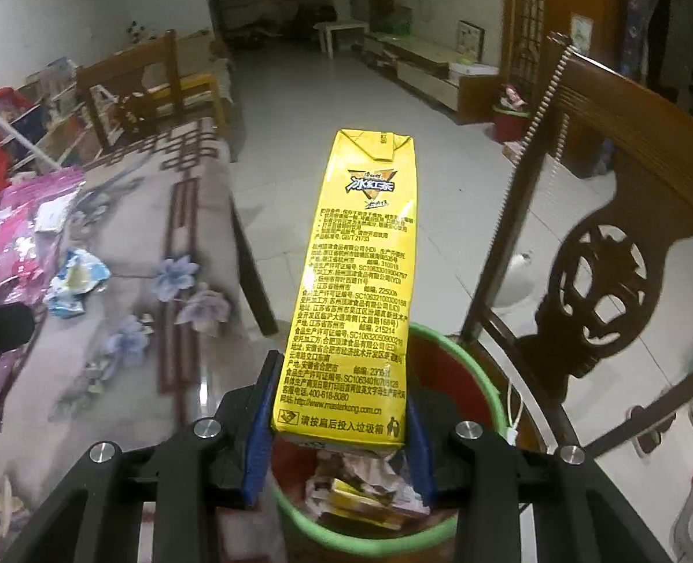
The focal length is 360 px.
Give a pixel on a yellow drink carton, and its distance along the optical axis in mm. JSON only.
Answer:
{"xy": [353, 284], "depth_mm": 112}

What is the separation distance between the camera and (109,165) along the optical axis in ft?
1.97

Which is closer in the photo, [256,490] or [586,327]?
[256,490]

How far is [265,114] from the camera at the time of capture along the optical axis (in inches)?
102.23

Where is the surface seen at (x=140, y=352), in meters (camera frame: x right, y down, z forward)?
(-0.195, 0.069, 0.293)

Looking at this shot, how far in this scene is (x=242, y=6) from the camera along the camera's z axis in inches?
153.32

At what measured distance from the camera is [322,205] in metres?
0.13

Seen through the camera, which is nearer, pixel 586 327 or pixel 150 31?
pixel 586 327

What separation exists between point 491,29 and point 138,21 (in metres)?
3.21

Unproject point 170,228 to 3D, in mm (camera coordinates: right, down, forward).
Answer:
(-227, -68, 418)

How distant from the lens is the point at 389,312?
0.11 meters

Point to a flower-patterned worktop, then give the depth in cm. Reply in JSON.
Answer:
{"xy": [174, 279], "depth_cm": 35.3}

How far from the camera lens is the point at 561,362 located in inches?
17.62

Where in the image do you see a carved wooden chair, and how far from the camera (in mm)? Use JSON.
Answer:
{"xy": [619, 257], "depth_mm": 334}

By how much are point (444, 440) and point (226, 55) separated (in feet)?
14.31

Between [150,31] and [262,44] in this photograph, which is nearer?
[150,31]

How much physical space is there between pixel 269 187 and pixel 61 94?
1.24 meters

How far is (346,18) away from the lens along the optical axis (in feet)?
12.67

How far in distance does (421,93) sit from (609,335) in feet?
9.20

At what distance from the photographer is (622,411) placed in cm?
86.0
